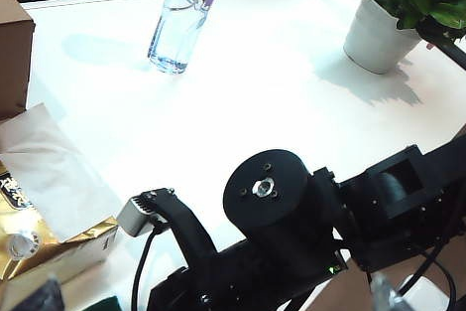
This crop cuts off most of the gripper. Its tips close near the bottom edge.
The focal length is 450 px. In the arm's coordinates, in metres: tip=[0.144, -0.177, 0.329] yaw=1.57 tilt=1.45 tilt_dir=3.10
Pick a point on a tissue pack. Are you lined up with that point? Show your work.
Tissue pack: pixel (4, 216)
Spot straight below the gripper: below the picture
Gap right in the picture ≈ -0.119 m
Gap up in the picture ≈ 0.181 m
Picture right, in the arm's axes = (cos(yaw), sin(yaw)) = (cos(1.57), sin(1.57)) = (0.001, 1.000)
Picture up, in the arm's axes = (-sin(yaw), cos(yaw)) = (-1.000, 0.001)
Move = gap right × picture right + gap up × picture up = -0.119 × (0.001, 1.000) + 0.181 × (-1.000, 0.001) = (-0.181, -0.119) m
Goal = tip + move = (0.144, -0.177) + (-0.181, -0.119) = (-0.037, -0.296) m
Distance to move = √((-0.181)² + (-0.119)²) = 0.217 m
Lined up (within 0.02 m)? 0.217 ≥ 0.02, so no
